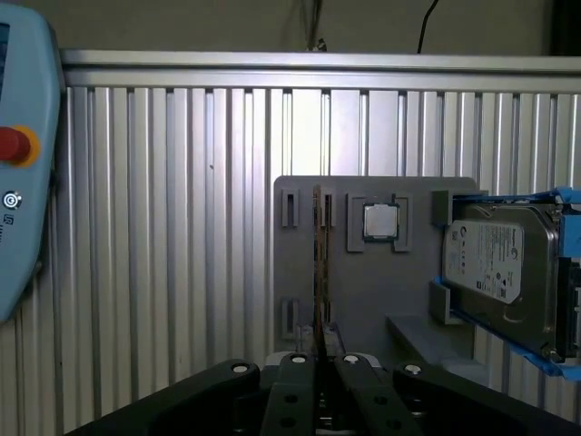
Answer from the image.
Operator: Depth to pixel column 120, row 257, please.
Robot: I'd say 36.6 cm.
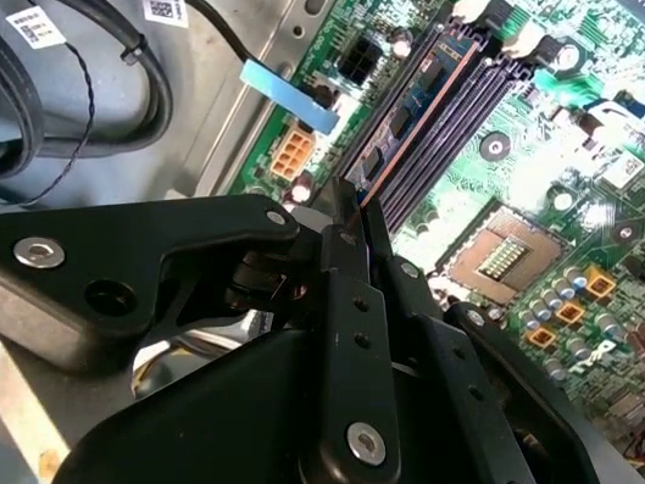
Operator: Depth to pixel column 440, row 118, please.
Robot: I'd say 17.4 cm.
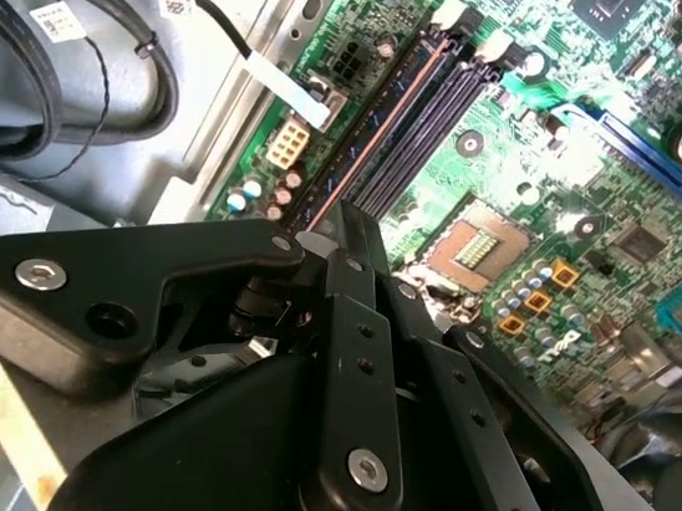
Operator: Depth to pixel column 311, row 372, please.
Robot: I'd say 8.4 cm.
